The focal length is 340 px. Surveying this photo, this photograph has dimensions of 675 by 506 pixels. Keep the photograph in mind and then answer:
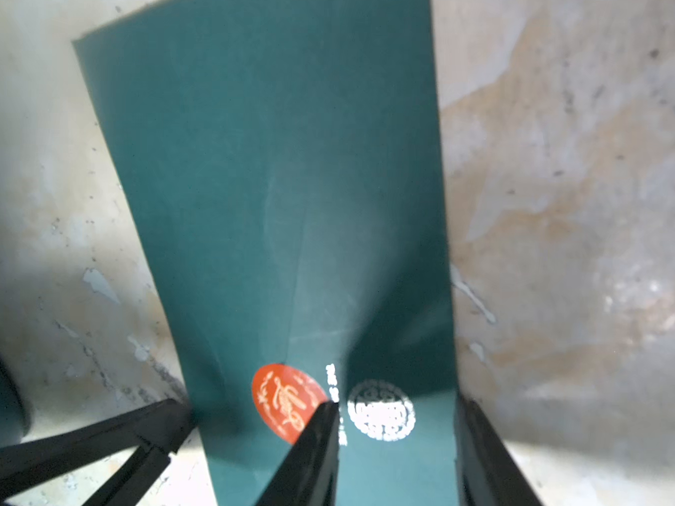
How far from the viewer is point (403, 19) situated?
0.067 m

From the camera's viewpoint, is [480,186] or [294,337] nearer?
[480,186]

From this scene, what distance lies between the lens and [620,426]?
73mm

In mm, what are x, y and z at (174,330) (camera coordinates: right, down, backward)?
(-59, 26, -136)

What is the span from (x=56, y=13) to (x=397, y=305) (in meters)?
0.131

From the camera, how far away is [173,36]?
0.093 meters

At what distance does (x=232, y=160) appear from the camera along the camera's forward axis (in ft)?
0.320

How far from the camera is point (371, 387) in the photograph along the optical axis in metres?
0.101

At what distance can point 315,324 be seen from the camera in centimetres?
10.3

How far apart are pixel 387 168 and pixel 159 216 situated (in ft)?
0.263

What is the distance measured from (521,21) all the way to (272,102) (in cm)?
5.9

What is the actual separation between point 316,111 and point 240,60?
0.078 feet

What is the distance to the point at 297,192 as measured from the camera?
91 mm

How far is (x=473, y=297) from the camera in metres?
0.079

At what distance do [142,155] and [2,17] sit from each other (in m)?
0.065

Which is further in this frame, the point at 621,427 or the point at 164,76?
the point at 164,76

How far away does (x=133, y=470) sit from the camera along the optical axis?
0.134m

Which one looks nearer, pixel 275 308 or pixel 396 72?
pixel 396 72

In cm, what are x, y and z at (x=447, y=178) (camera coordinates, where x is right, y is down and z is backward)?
(2.5, -1.6, -7.3)

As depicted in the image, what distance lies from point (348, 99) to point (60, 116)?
0.348 ft

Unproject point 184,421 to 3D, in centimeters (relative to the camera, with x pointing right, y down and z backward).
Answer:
(-5.8, 6.1, -14.5)
